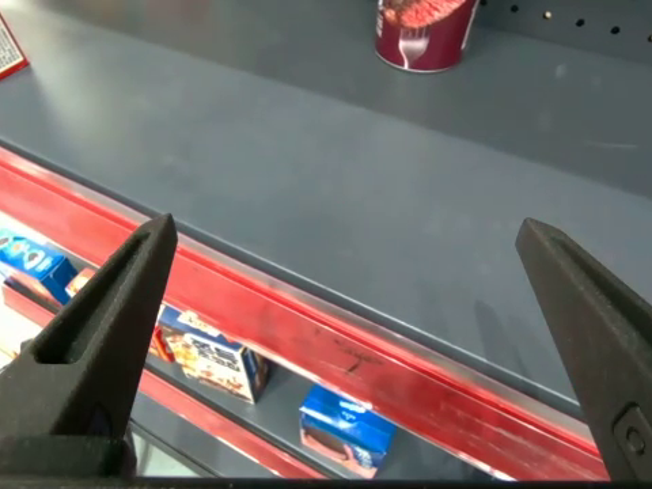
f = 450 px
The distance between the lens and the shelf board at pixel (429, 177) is 27.7 cm.
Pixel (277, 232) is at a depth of 24.9 cm.
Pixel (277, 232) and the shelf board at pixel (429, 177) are 10.2 cm apart.
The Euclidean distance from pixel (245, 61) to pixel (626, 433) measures 33.2 cm.
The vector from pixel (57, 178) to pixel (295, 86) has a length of 17.2 cm.
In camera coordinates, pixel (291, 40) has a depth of 35.3 cm.
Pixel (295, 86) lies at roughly 32.1 cm from the camera.
